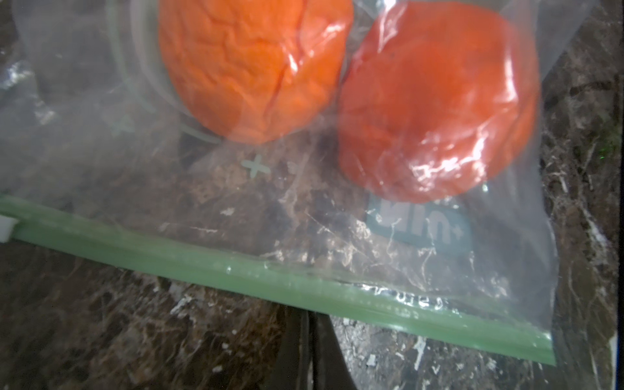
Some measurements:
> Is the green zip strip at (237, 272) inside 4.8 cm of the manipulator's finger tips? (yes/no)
yes
